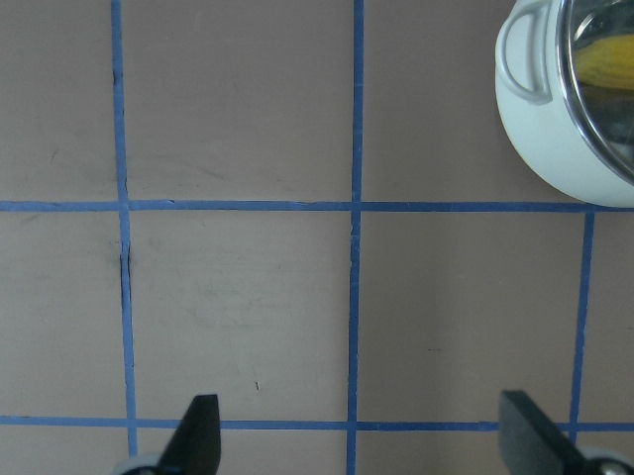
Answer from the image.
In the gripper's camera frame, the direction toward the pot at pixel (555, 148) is up.
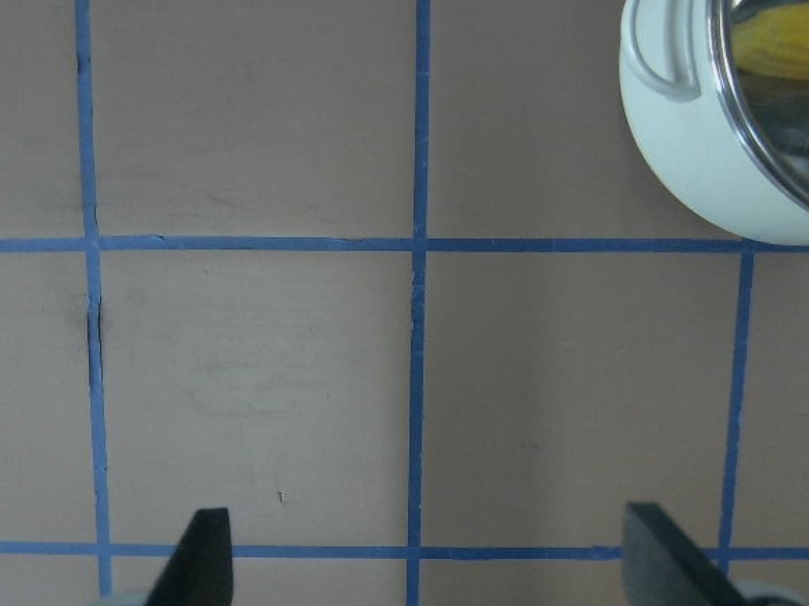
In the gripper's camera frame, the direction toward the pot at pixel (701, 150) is up.
